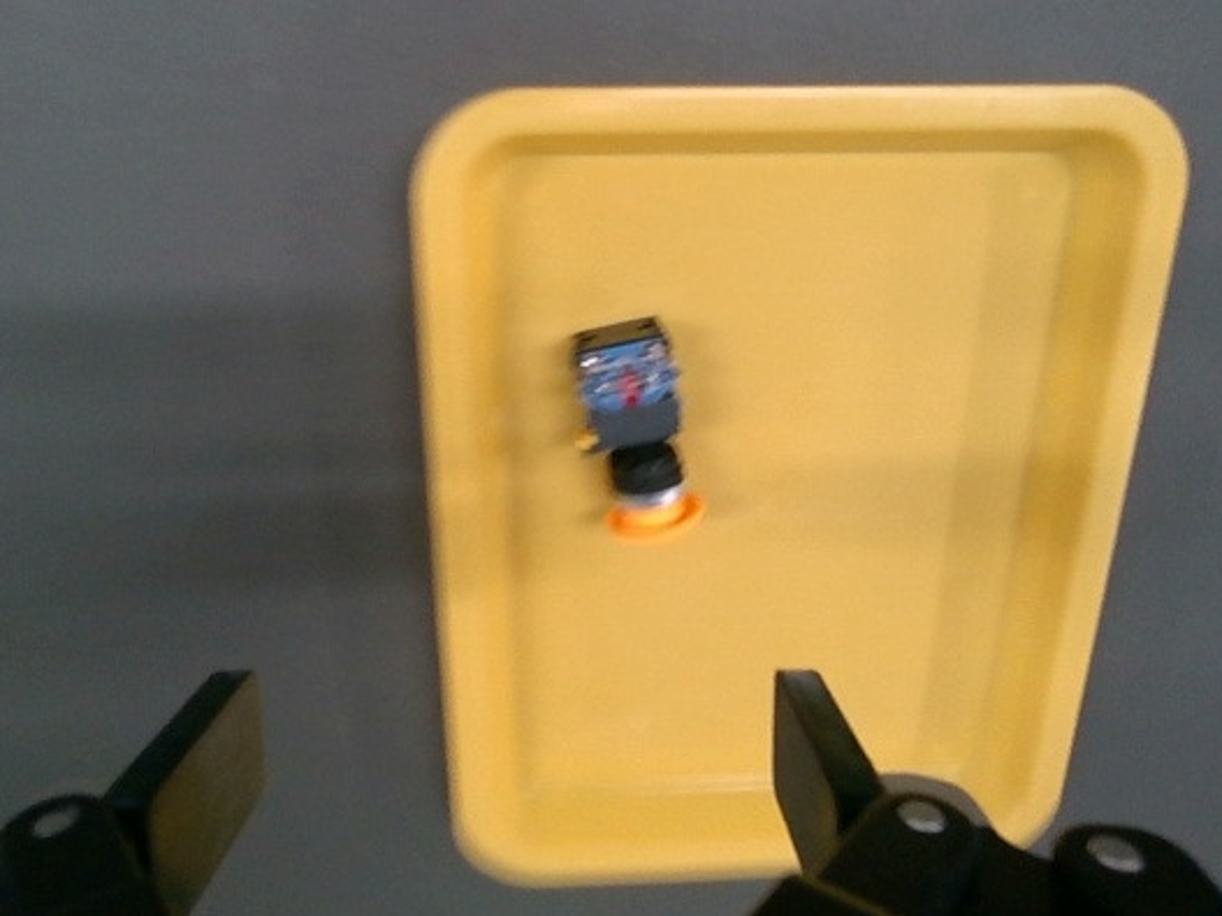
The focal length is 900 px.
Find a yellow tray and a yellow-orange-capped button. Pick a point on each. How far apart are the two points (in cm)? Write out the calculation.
Yellow tray: pixel (968, 293), depth ≈ 34.3 cm
Yellow-orange-capped button: pixel (627, 420), depth ≈ 32.0 cm
Gap in the image plane ≈ 14.1 cm
Depth gap = 34.3 - 32.0 = 2.3 cm
Distance = sqrt(gap in the image plane^2 + depth gap^2) = sqrt(14.1^2 + 2.3^2) = 14.3 cm
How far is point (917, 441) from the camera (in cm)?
36.2
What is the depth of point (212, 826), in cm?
13.1
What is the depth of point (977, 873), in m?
0.097
